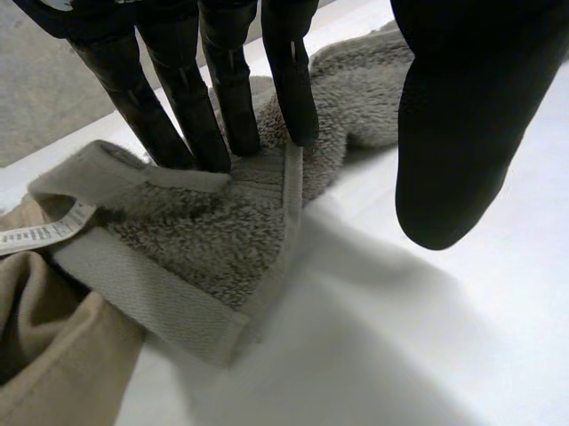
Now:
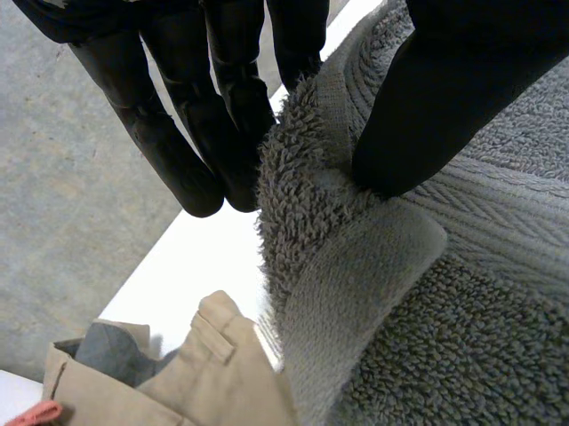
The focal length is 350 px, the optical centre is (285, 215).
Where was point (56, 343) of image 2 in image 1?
out of view
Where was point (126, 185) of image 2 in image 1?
[43, 72]
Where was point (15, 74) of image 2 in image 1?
out of view
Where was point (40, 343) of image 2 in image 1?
out of view
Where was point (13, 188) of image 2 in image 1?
out of view
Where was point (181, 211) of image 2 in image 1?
[94, 122]
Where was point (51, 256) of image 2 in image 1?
out of view
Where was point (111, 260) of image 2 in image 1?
out of view
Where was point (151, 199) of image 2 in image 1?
[66, 97]
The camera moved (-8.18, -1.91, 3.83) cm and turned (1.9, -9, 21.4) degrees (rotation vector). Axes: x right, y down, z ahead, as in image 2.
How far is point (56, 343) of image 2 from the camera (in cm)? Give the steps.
In image 1: out of view, so can't triangulate
Depth by eye ≈ 29.4 cm
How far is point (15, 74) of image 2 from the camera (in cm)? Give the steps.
In image 1: out of view, so can't triangulate
Depth by eye ≈ 44.7 cm
